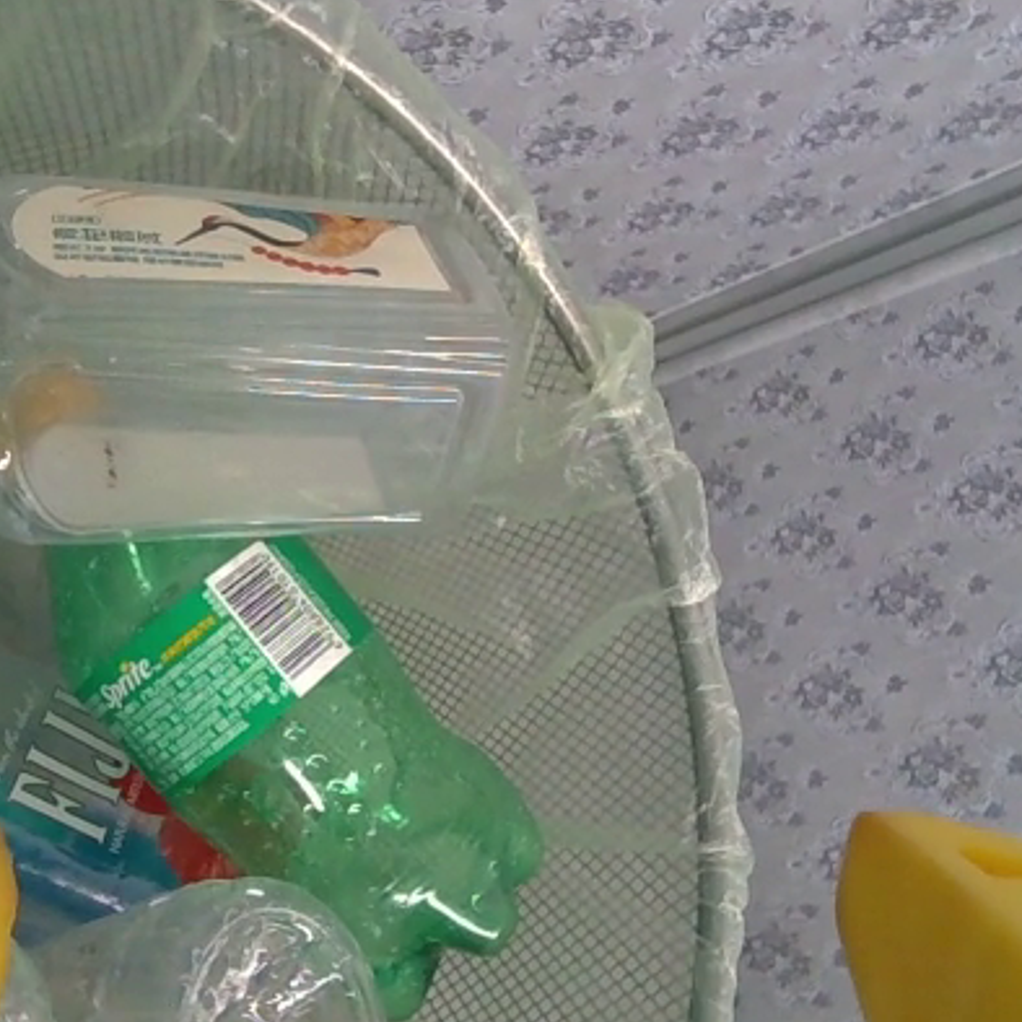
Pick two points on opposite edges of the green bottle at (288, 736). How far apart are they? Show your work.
Physical size ~ 5.7 cm
Endpoints: (189, 822), (390, 650)
Size in the image = sqrt((390 - 189)**2 + (822 - 650)**2) = 265 px
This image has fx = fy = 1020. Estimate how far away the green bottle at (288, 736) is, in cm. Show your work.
Distance from the camera = focal length * physical size / size in the image = 1020 * 5.7 / 265 = 21.9 cm
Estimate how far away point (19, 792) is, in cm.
22.3
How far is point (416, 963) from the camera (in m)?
0.215
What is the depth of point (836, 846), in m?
0.690
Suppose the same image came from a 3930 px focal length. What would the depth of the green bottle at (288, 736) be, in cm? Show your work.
Distance from the camera = focal length * physical size / size in the image = 3930 * 5.7 / 265 = 84.5 cm
